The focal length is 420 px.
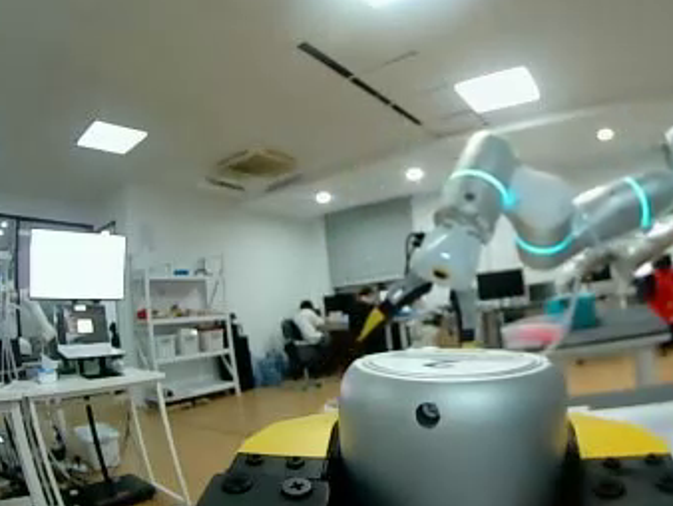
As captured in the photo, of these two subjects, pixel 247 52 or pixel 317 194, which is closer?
pixel 247 52

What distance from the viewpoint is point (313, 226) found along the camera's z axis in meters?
6.827

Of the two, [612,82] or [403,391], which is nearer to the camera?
[403,391]

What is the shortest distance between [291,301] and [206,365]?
5.715ft

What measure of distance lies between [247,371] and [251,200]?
7.374 feet

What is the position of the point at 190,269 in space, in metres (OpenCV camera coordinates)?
(-1.886, 0.221, 5.162)

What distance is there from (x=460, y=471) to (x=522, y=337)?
5.786 ft

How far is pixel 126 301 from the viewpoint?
449.0 cm

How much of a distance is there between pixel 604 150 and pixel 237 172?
4.426 metres

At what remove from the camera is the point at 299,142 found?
4150 millimetres

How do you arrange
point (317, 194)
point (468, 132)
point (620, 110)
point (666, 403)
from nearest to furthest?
1. point (666, 403)
2. point (620, 110)
3. point (468, 132)
4. point (317, 194)

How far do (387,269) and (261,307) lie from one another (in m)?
1.873

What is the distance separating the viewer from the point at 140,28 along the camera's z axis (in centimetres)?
215.3

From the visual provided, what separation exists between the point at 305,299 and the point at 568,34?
516.5 centimetres

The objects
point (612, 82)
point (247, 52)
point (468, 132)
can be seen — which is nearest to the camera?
point (247, 52)

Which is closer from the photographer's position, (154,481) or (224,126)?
(154,481)

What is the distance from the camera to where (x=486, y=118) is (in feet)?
12.143

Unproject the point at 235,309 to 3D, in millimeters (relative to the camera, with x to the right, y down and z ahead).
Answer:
(-1384, 752, 5581)

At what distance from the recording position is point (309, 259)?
21.945ft

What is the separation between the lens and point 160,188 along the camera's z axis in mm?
4988

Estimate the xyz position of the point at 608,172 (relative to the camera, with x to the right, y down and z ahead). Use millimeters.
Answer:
(3343, -1024, 4408)

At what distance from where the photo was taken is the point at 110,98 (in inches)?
112.75

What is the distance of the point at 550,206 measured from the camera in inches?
22.98
